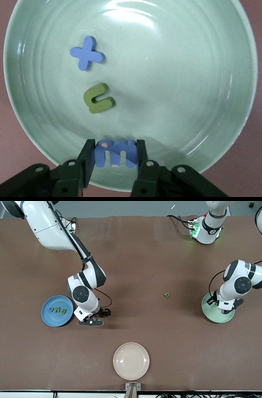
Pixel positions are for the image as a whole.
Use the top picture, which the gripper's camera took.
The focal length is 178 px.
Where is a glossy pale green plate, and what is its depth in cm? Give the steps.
Position in the image: (198, 68)
Endpoints: (4, 74), (257, 74)
Apparent size = 257 - 4 = 253 px
True size ≈ 19.5 cm
Distance from the camera = focal length × true size / apparent size = 178 × 19.5 / 253 = 13.7 cm
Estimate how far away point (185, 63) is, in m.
0.15
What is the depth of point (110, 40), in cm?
15.3
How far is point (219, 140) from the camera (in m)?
0.14
